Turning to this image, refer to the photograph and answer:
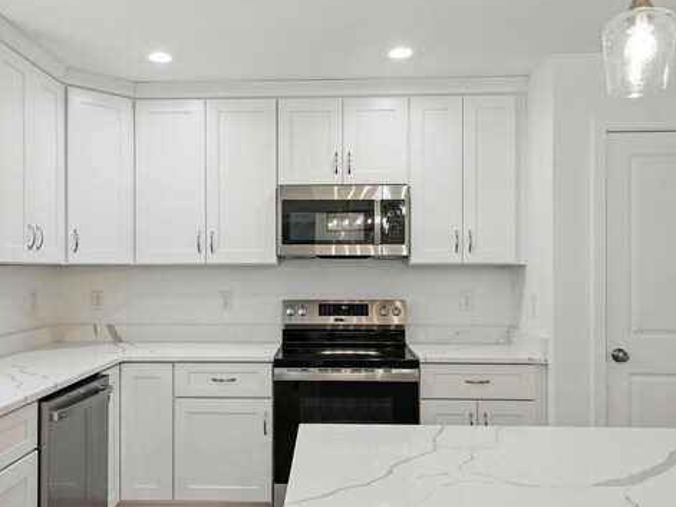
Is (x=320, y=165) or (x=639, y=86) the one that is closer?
(x=639, y=86)

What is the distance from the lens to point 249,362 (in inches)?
114

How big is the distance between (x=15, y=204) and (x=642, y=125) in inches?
115

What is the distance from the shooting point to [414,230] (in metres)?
3.19

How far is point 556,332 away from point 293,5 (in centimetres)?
192

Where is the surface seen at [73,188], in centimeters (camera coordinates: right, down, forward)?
(-140, -34, 295)

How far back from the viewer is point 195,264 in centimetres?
326

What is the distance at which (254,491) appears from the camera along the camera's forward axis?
2876 mm

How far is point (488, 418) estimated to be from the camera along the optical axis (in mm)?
2872

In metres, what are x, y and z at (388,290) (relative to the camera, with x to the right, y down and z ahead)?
(0.30, 0.23, 3.48)

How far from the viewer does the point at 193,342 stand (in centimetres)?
343

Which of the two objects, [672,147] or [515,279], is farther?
[515,279]

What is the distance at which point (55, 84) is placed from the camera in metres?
2.84

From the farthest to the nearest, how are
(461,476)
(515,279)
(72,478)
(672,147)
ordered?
(515,279) → (672,147) → (72,478) → (461,476)

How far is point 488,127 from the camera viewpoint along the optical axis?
320 centimetres

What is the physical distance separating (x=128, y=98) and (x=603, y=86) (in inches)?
98.2

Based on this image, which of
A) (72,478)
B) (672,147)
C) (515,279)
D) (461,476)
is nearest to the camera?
(461,476)

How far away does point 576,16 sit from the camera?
2.45 meters

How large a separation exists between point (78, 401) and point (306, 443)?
54.5 inches

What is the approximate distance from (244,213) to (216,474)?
55.1 inches

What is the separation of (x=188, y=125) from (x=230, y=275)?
92 cm

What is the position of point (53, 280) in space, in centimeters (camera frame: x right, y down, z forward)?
(-174, 17, 341)

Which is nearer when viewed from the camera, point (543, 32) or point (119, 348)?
point (543, 32)
